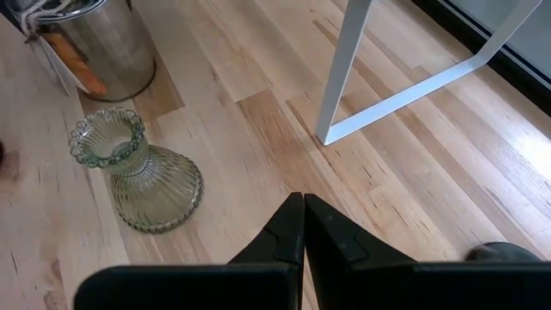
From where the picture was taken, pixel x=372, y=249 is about 6.3 cm away.
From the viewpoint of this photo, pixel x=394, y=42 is 32.7 cm away.
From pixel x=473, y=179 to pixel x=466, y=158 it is 2.2 cm.
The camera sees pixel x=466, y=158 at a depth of 25.9 cm.
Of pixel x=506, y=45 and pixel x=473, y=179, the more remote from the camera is pixel x=506, y=45.
